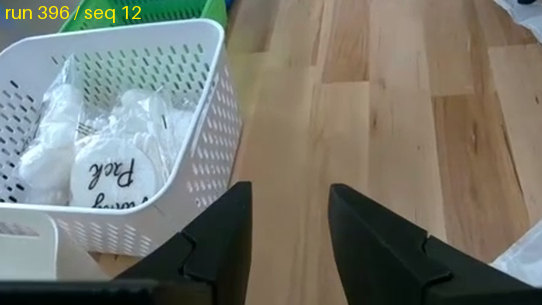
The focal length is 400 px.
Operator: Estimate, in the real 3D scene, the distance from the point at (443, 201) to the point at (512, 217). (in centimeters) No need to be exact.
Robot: 4 cm
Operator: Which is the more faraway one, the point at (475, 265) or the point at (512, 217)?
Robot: the point at (512, 217)
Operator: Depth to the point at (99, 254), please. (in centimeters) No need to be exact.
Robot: 27 cm
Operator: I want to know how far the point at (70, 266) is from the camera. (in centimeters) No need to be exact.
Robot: 20 cm
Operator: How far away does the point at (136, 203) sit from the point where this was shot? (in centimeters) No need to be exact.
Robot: 25 cm
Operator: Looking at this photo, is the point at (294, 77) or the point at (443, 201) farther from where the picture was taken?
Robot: the point at (294, 77)
